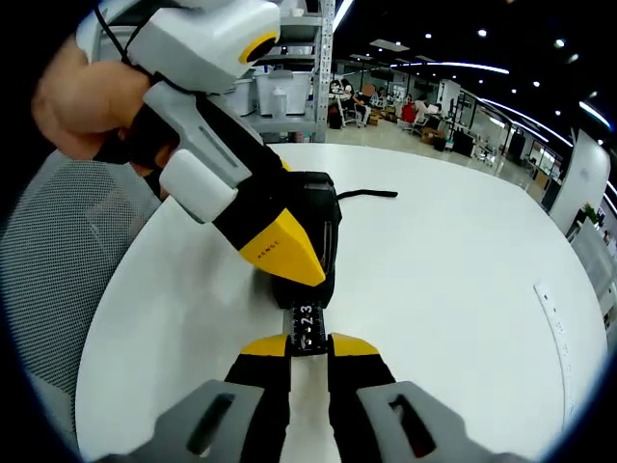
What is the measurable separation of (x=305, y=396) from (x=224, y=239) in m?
0.168

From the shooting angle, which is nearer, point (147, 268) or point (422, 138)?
point (147, 268)

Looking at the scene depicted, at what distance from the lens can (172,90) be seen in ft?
0.201

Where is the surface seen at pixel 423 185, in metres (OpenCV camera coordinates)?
(0.206, -0.098, 0.327)

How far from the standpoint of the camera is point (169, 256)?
7.09 inches

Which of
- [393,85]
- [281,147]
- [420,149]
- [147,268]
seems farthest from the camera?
[393,85]

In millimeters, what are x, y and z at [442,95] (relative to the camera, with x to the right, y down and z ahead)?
(3443, -3755, 3530)

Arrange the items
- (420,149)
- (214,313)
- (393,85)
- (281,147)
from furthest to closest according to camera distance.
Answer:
(393,85) → (420,149) → (281,147) → (214,313)

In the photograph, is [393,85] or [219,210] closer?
[219,210]

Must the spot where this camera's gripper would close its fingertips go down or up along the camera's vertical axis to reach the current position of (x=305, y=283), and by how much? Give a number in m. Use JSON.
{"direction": "up", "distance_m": 0.037}

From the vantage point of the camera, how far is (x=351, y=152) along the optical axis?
417 mm

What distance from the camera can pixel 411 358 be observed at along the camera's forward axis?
119 mm

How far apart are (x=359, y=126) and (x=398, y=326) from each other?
14.455ft

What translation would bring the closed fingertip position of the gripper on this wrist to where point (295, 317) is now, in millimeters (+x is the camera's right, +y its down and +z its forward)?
(-15, -10, 2)

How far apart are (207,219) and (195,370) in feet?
0.362

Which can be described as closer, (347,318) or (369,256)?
(347,318)

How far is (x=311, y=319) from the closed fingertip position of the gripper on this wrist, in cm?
1.0

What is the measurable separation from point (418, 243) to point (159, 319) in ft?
0.895

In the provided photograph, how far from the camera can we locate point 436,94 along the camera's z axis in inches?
147.31

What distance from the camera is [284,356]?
80 mm

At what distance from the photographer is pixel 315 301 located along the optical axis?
135 millimetres

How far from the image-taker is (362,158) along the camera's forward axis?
1.295 ft

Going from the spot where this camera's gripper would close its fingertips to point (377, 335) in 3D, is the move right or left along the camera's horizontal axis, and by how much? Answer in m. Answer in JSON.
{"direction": "right", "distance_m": 0.045}

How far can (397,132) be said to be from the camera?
12.468ft

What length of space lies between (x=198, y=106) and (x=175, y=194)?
52 millimetres

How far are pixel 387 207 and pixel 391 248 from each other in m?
0.078

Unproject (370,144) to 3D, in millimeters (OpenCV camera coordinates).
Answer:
(923, -1487, 2871)
